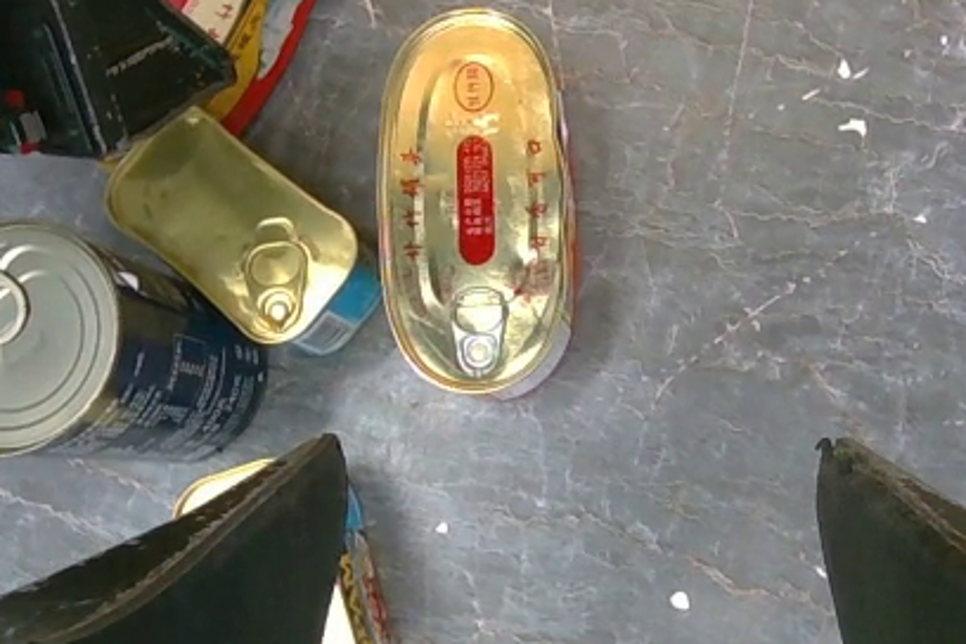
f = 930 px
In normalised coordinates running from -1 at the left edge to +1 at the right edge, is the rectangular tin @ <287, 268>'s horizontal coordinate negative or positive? negative
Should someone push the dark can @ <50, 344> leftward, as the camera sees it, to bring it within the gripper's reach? no
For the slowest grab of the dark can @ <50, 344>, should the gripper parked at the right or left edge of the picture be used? right
